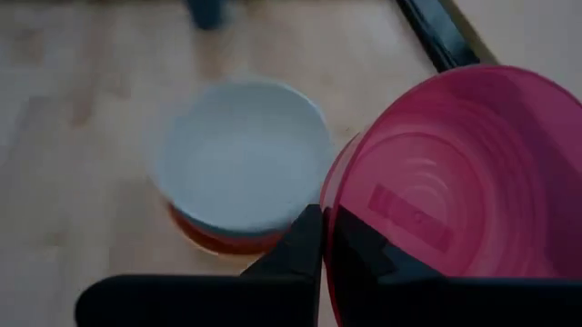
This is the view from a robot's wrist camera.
<question>What's the 3D distance the point at (300,230) to the point at (466,212) (inches)? A rough figure will do.</question>
<answer>From the point at (300,230) to the point at (466,212) it is 4 inches.</answer>
<question>What's the 3D distance the point at (43,143) to the point at (114,244) (inches)? A rough figure will do.</question>
<answer>From the point at (43,143) to the point at (114,244) it is 5 inches.</answer>
<question>What's the 3D distance the point at (275,64) to the point at (425,33) (inches)? A rough figure will do.</question>
<answer>From the point at (275,64) to the point at (425,33) it is 9 inches.</answer>
<question>From the camera, how far is the point at (275,64) (inches)? A rough figure will do.</question>
<answer>Measured from the camera, the point at (275,64) is 15 inches away.</answer>
<question>Let me know the depth of the point at (466,212). In inches, please. A rough figure will do.</question>
<answer>The point at (466,212) lies at roughly 6 inches from the camera.</answer>
<question>Find the distance between the point at (332,25) and the camera. In inches, please. A rough figure will do.</question>
<answer>The distance from the camera to the point at (332,25) is 17 inches.</answer>
<question>I want to know how far the point at (43,143) is from the camera. In inches, please. A rough figure will do.</question>
<answer>The point at (43,143) has a depth from the camera of 12 inches.</answer>
<question>what is distance of the point at (300,230) to the camera
In inches, please. A rough figure will do.</question>
<answer>The distance between the lens and the point at (300,230) is 3 inches.</answer>
